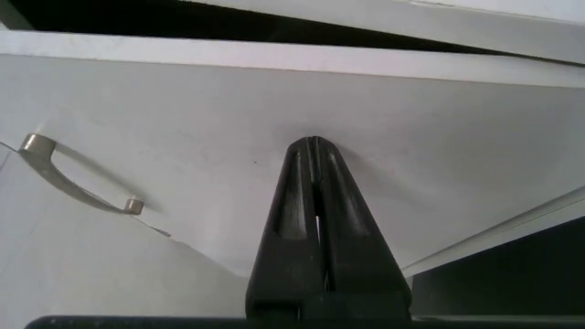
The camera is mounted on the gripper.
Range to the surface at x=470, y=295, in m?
0.549 metres or so.

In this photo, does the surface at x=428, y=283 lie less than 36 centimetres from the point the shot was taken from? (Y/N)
N.

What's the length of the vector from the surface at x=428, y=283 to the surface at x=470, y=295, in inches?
Estimated: 7.7 inches.

